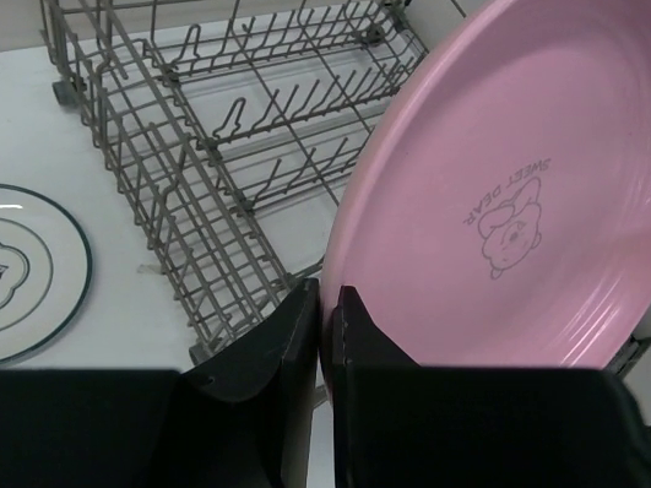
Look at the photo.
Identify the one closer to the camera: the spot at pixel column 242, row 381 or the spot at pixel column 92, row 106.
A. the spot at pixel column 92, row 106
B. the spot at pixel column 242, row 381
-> B
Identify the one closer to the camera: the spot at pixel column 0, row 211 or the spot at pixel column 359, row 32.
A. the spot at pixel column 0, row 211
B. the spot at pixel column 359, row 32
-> A
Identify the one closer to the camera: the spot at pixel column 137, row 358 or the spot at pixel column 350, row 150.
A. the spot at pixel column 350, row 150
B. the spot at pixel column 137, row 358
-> B
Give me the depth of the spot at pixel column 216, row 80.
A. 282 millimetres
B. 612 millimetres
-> B
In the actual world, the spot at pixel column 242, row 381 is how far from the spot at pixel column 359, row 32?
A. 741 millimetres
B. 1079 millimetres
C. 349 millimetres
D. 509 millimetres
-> A
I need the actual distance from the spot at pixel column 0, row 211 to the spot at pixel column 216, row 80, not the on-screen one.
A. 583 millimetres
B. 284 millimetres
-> B
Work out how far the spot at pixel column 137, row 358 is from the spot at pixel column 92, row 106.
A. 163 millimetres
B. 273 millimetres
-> B
